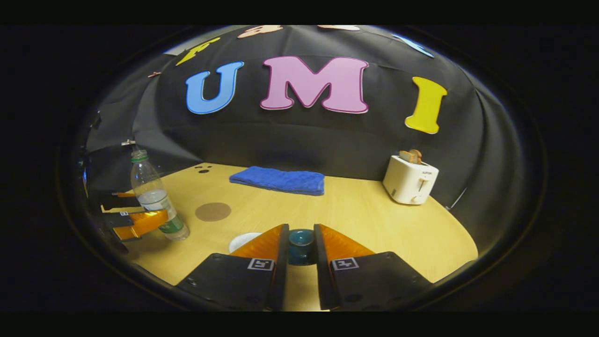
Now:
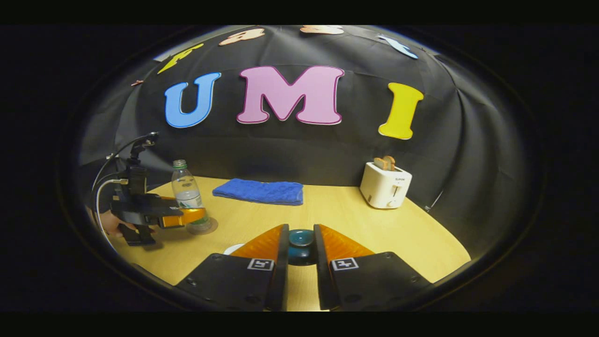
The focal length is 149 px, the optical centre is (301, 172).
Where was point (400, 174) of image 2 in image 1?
[427, 168]
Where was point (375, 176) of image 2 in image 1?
[400, 169]
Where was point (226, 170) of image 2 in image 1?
[247, 157]
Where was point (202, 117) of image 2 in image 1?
[225, 103]
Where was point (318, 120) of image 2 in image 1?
[345, 109]
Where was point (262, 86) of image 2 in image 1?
[286, 74]
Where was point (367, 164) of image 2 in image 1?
[392, 156]
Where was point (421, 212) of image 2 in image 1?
[443, 210]
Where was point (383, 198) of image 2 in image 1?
[408, 193]
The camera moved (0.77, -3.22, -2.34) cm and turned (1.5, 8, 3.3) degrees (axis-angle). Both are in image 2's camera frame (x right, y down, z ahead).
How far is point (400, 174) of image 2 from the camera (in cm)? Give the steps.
Match in image 1: (427, 168)
Lens distortion: too large to triangulate
Depth by eye ≈ 41.7 cm
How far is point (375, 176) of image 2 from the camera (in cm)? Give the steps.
Match in image 1: (400, 169)
Lens distortion: too large to triangulate
Depth by eye ≈ 49.1 cm
